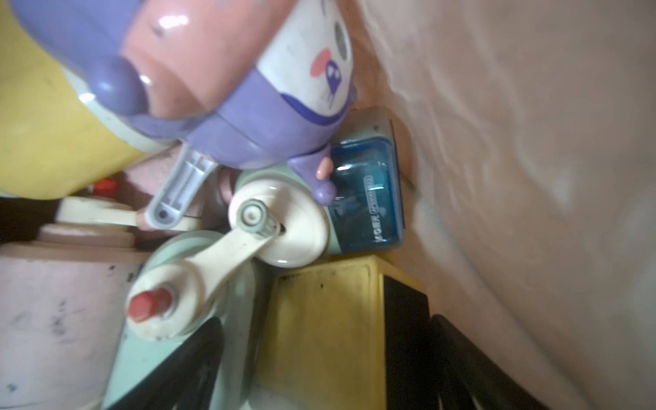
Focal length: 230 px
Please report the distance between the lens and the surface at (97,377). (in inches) 4
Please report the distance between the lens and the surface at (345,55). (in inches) 3
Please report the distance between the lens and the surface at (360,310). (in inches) 3
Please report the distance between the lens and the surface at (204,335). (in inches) 3
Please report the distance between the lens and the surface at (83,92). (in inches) 3
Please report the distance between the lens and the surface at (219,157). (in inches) 3
